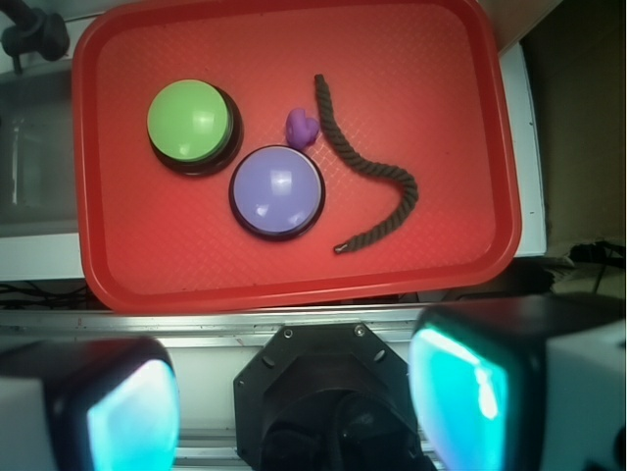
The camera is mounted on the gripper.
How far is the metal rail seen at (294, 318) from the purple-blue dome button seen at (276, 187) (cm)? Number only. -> 11.3
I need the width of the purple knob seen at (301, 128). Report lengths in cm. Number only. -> 2.9
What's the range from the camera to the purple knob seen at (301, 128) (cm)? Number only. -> 27.3
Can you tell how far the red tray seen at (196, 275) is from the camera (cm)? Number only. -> 29.8
